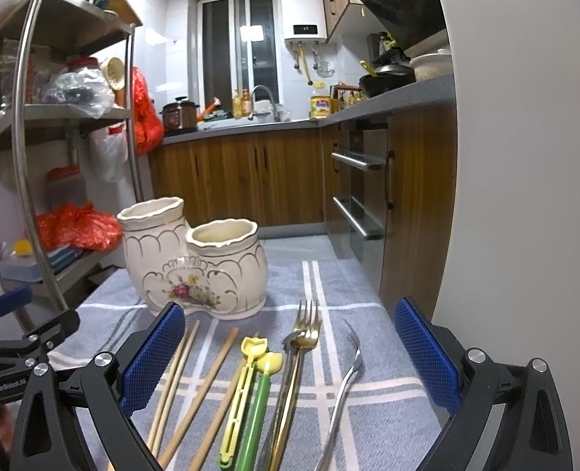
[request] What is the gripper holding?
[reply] The gripper isn't holding anything.
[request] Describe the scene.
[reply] A cream ceramic holder with a floral design stands on a grey checked cloth, with wooden sticks, forks and yellow and green utensils laid in front of it. Behind it is a kitchen with wooden cabinets, a dark countertop and a sink tap by a window. A metal shelf on the left holds plastic bags and containers.
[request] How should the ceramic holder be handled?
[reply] Grip gently and keep it upright.
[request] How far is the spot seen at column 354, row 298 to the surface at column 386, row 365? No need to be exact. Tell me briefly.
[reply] Estimated: 11 cm.
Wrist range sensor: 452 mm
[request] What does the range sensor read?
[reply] The wrist range sensor reads 452 mm.
